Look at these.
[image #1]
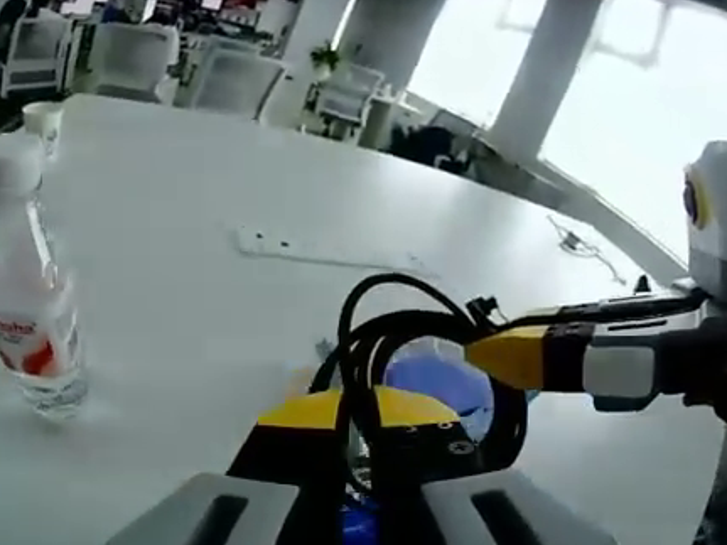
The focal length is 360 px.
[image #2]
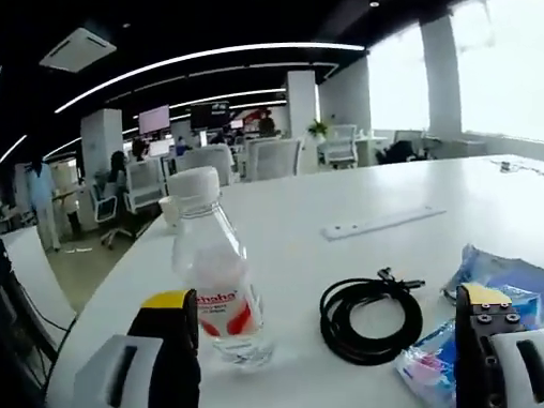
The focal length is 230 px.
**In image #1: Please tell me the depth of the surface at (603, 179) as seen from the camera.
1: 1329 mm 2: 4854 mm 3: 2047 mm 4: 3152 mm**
3: 2047 mm

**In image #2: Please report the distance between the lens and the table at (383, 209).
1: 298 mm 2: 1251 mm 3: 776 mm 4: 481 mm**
4: 481 mm

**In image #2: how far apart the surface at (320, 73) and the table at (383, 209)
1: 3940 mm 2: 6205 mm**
2: 6205 mm

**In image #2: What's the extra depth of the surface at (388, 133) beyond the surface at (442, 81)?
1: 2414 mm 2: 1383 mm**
2: 1383 mm

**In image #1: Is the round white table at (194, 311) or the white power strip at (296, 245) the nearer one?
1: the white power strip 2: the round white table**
2: the round white table

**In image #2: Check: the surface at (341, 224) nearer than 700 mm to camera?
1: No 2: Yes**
2: Yes

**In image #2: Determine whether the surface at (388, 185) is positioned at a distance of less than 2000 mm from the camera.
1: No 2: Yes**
2: Yes

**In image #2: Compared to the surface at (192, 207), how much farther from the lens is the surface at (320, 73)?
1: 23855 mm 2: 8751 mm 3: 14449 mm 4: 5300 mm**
4: 5300 mm

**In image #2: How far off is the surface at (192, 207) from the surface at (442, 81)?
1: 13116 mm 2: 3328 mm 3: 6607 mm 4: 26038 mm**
2: 3328 mm

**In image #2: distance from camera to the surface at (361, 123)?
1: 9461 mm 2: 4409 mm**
2: 4409 mm

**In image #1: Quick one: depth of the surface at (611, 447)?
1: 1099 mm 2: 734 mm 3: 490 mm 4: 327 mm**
4: 327 mm

